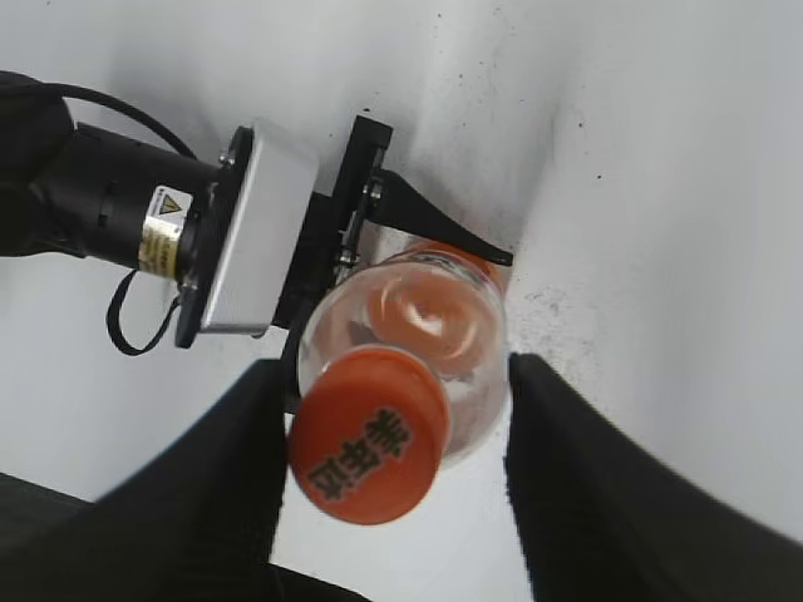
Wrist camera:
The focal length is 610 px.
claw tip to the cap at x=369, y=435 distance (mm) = 8
